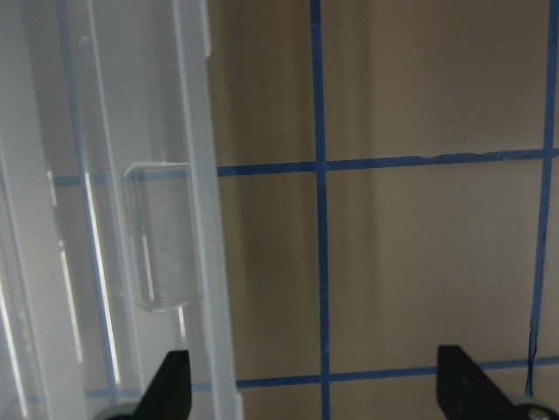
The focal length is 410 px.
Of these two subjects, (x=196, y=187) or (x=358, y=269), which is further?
(x=358, y=269)

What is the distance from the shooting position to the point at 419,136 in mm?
412

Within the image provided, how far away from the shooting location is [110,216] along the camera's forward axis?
1.365 ft

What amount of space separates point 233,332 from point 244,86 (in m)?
0.261

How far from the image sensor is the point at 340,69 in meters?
0.397

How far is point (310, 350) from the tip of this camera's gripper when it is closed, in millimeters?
311

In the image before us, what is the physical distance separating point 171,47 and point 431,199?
301mm

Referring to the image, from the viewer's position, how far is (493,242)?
437 millimetres

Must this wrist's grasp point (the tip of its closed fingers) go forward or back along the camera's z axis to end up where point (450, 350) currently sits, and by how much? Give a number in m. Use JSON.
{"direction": "back", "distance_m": 0.022}

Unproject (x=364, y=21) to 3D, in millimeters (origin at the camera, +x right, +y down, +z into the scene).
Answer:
(80, -180, 389)

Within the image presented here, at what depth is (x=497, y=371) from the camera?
0.469 meters

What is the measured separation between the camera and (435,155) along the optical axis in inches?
16.39

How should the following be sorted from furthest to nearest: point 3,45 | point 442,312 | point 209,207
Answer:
point 442,312 > point 3,45 > point 209,207

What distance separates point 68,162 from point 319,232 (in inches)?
10.33

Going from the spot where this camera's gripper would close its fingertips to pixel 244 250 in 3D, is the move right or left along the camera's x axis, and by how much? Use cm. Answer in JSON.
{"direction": "left", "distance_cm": 5.1}

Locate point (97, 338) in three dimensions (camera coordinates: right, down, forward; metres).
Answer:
(-0.200, 0.139, 0.441)

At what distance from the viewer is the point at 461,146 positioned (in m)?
0.416

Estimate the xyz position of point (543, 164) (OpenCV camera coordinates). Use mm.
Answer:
(274, -47, 423)

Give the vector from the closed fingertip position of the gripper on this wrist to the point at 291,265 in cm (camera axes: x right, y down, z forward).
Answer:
(-0.1, 0.2, 27.4)

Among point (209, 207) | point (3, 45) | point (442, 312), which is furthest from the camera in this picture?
point (442, 312)

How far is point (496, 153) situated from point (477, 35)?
11.8 cm

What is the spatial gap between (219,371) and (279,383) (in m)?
0.236

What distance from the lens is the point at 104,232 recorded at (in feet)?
1.374

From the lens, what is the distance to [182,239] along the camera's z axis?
1.384 ft

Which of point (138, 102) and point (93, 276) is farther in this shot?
point (93, 276)

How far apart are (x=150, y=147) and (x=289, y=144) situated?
0.454 feet

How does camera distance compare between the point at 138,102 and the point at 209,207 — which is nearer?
the point at 209,207
